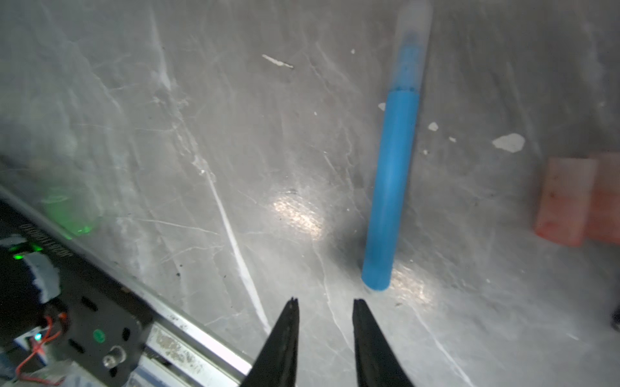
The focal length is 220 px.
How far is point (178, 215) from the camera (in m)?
0.147
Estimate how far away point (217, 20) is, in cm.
12.4
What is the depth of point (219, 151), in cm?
13.5
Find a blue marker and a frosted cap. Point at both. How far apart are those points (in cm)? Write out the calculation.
Blue marker: pixel (391, 188), depth ~ 10.5 cm
Frosted cap: pixel (411, 43), depth ~ 10.7 cm
Offset across the image ~ 6.7 cm
Depth offset = 10.7 - 10.5 = 0.2 cm
Straight-line distance = sqrt(offset across the image**2 + depth offset**2) = sqrt(6.7**2 + 0.2**2) = 6.7 cm
